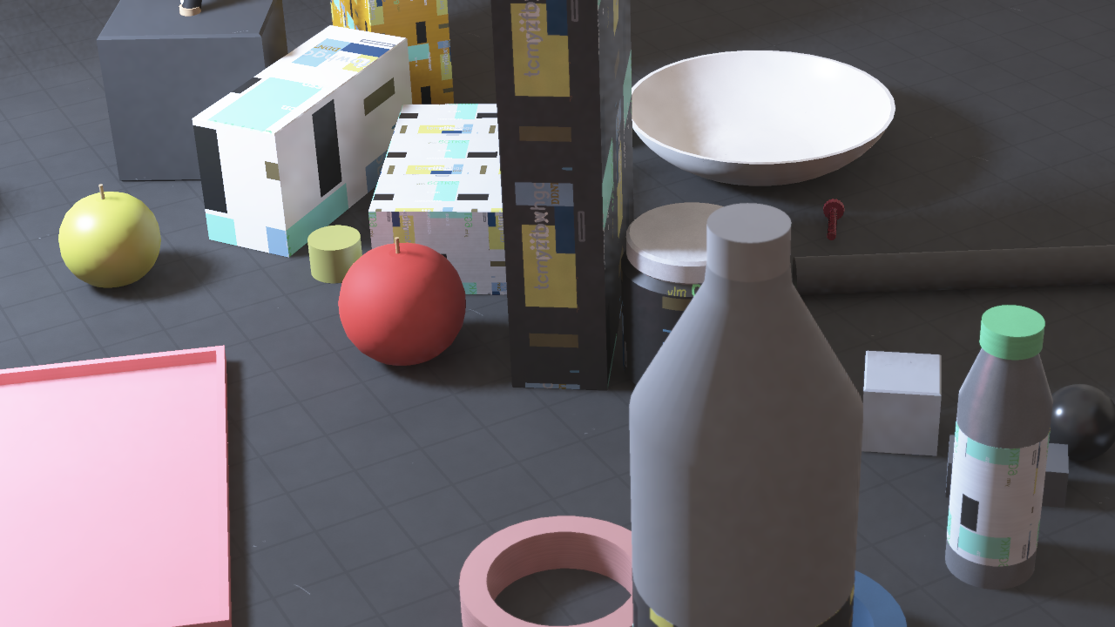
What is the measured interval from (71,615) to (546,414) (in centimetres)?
30.1

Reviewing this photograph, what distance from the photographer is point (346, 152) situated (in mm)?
1378

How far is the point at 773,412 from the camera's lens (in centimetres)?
70.7

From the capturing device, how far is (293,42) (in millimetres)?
1662

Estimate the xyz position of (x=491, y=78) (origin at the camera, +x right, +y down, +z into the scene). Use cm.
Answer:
(-5.3, -18.8, 158.3)

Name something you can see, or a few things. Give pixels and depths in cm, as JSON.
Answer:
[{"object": "bottle", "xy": [1000, 454], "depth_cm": 96.8}]

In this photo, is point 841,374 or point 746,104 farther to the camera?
point 746,104

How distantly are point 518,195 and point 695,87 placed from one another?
16.10 inches

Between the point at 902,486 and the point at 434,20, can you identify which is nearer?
the point at 902,486

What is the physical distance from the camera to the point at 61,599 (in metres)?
1.02

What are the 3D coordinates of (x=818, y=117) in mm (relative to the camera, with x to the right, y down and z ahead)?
(195, -147, 1477)

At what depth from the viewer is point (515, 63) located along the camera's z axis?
108.0cm

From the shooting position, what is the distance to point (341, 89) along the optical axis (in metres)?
1.35

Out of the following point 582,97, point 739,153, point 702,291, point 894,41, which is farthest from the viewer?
point 894,41

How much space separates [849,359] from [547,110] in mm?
257

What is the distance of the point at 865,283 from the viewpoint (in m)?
1.26

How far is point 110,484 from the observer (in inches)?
43.79

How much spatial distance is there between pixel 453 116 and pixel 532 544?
1.442 ft
